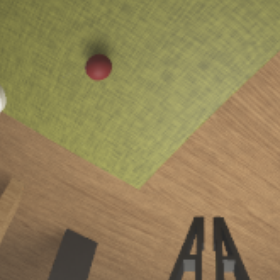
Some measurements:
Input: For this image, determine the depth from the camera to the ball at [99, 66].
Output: 1.4 ft
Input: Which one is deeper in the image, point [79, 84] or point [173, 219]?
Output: Point [173, 219]
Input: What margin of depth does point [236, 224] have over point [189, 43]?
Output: 4.6 ft
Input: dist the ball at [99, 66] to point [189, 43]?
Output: 0.5 ft
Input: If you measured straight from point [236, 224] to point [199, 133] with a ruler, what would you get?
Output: 2.6 ft
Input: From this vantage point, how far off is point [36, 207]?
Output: 7.1 ft
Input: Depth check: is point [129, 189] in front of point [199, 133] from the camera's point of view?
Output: No
